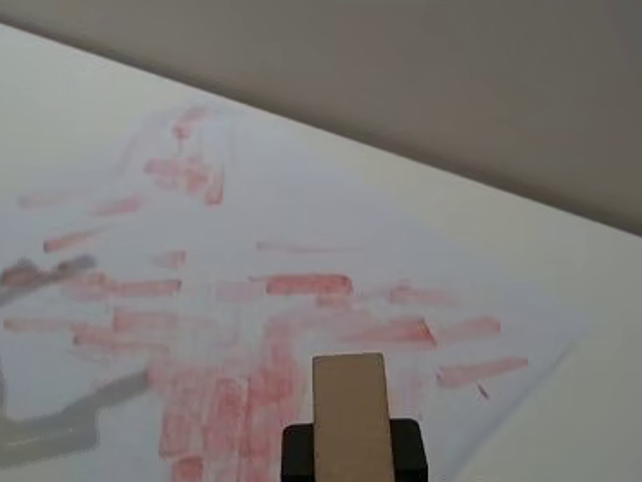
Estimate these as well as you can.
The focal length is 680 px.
Question: Estimate depth: the stamp located at x=351, y=450. Answer in cm. Format: JSON
Answer: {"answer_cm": 15.3}

Question: Quick check: how far is the red-smeared paper located at x=249, y=303 from the stamp located at x=351, y=450 (cm)? Format: JSON
Answer: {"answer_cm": 18.2}

Question: What's the camera's distance to the spot at x=465, y=406 (cm)? Format: JSON
Answer: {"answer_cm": 28.6}

